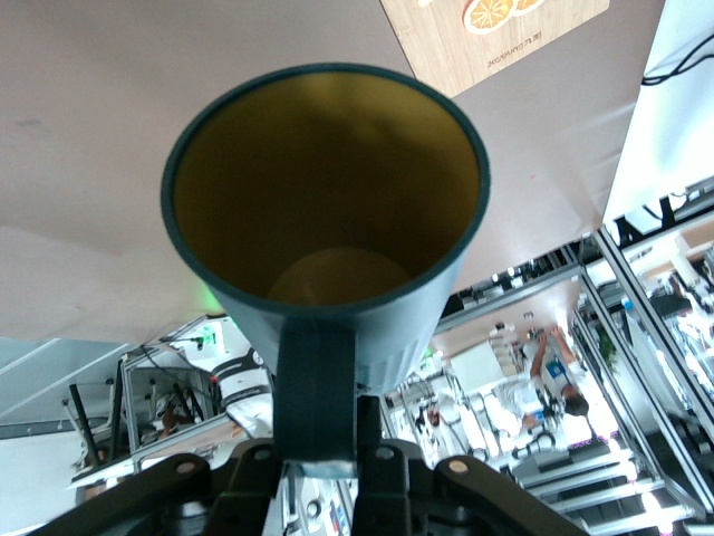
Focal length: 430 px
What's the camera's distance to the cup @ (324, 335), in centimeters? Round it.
10 centimeters
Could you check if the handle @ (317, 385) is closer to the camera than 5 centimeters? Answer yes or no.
no
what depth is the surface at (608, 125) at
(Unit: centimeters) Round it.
82 centimeters
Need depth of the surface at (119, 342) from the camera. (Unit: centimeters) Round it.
100 centimeters
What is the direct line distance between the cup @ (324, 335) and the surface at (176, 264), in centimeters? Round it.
74 centimeters
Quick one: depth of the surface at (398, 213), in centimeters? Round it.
17 centimeters
